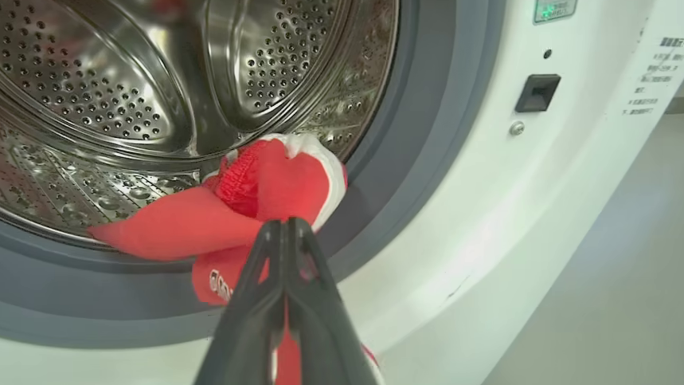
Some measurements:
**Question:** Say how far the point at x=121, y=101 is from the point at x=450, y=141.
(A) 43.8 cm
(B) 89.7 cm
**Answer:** A

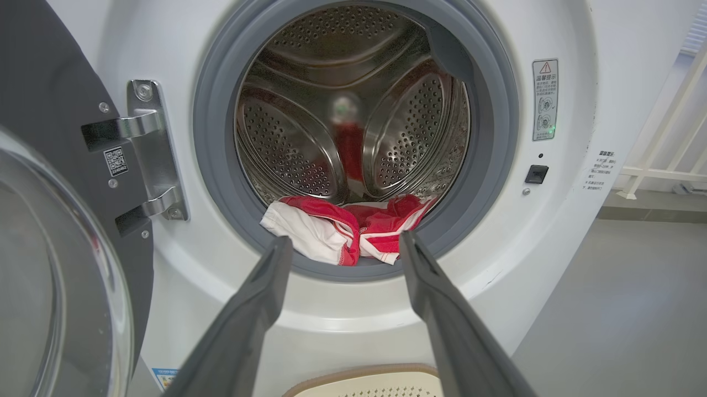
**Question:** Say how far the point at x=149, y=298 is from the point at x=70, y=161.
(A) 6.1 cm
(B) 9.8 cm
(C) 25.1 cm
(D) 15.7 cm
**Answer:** D

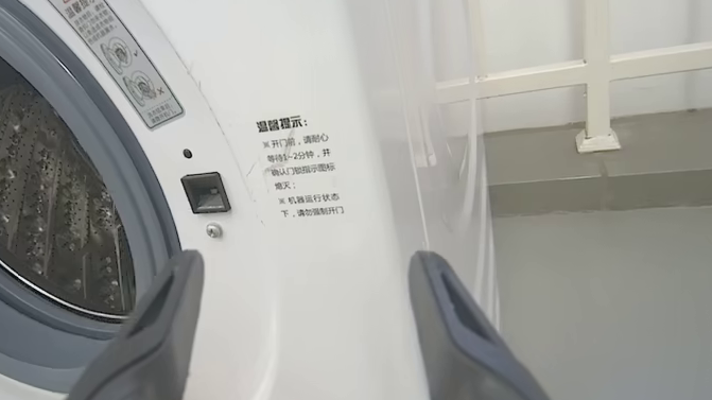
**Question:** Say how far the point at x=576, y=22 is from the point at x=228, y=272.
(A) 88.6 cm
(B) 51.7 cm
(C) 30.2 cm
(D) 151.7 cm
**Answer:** A

